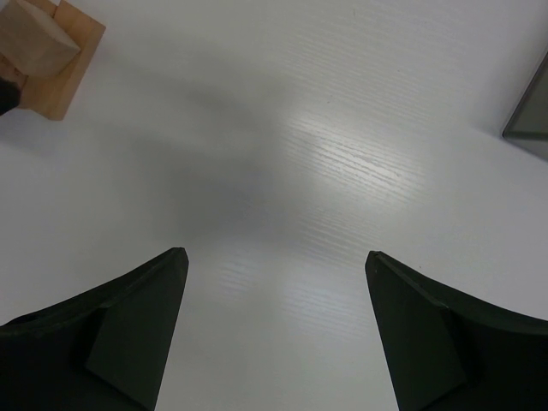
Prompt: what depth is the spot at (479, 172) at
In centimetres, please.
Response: About 26.1 centimetres from the camera.

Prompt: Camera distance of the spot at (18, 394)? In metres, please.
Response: Depth: 0.058 metres.

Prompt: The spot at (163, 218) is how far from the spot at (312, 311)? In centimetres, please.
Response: Around 14.4 centimetres.

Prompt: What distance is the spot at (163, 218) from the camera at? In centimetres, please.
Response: Estimated at 26.3 centimetres.

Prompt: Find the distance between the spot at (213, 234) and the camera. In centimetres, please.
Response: Roughly 26.7 centimetres.

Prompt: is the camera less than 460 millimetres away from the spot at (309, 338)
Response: yes

